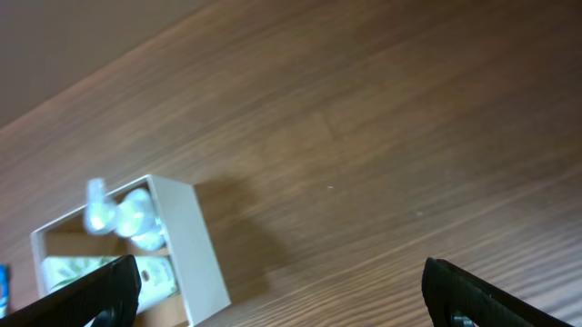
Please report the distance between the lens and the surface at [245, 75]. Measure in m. 0.48
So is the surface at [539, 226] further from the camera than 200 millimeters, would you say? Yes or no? Yes
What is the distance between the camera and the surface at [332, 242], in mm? 398
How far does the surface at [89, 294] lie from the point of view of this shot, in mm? 68
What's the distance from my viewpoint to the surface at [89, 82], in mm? 553
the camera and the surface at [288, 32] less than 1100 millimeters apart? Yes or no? Yes
